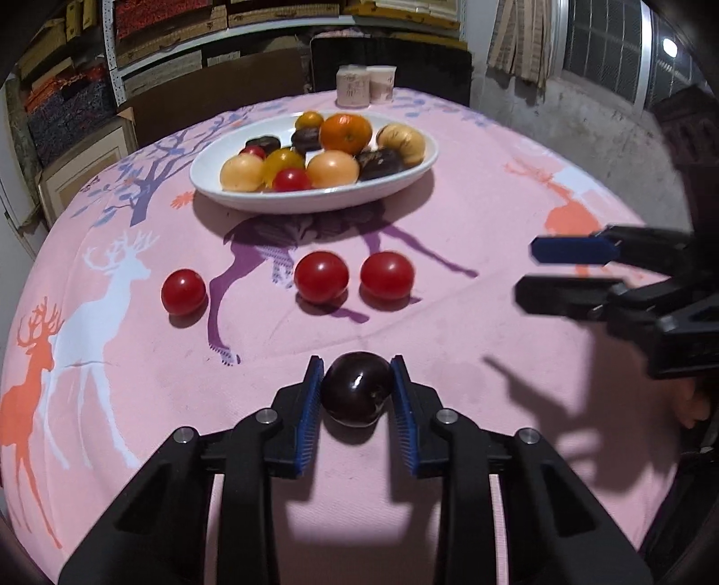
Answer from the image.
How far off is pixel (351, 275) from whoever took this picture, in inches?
Approximately 7.0 in.
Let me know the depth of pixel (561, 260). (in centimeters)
It's 13.5 cm away.
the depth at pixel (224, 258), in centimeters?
18.8 cm or so.
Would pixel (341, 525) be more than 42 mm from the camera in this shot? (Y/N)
Y
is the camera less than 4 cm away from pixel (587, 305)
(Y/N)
N
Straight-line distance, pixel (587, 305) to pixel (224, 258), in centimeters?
Around 21.8 cm, point to point.
